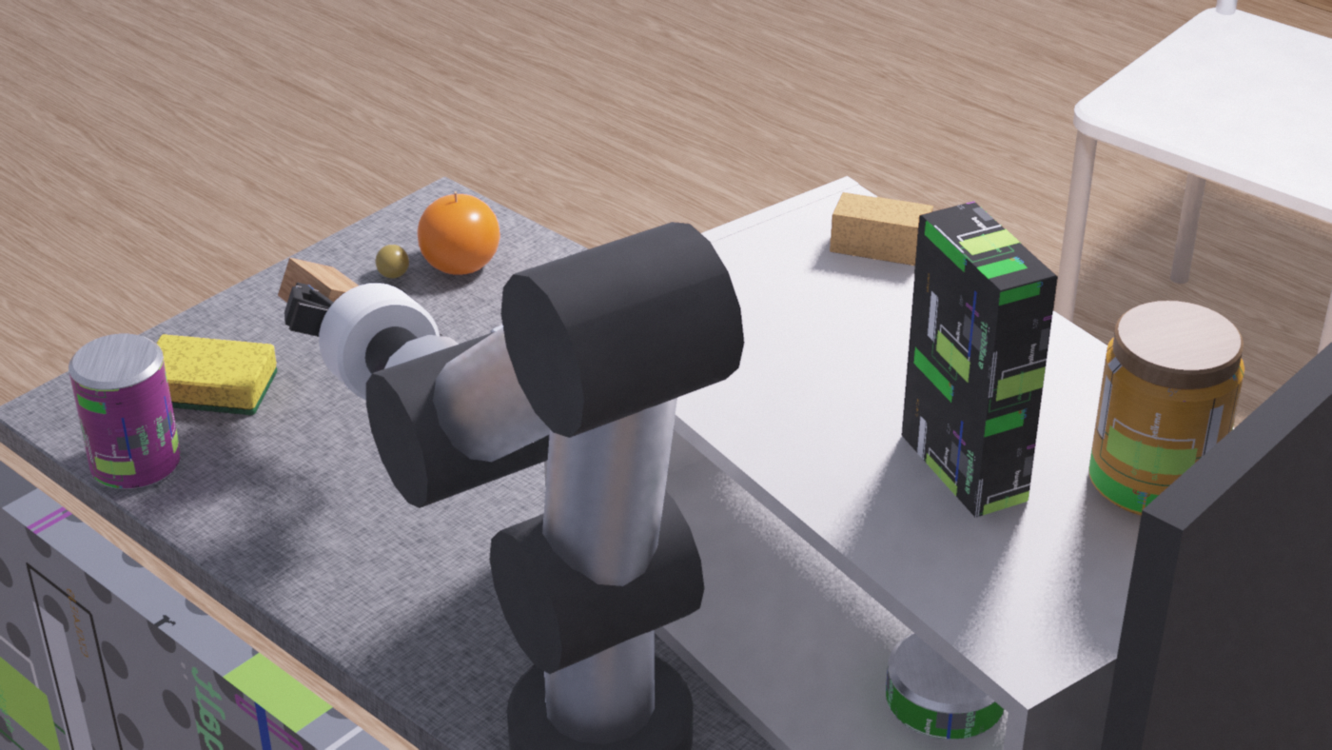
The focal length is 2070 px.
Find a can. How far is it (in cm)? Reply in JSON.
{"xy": [125, 411], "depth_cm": 164.0}
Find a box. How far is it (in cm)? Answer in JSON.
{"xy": [876, 227], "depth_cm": 154.1}
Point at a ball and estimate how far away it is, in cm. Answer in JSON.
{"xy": [392, 261], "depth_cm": 192.1}
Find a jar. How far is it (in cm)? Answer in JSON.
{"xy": [1163, 399], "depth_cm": 125.3}
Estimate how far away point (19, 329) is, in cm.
313.1
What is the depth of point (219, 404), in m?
1.768
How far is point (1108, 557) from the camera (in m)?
1.284
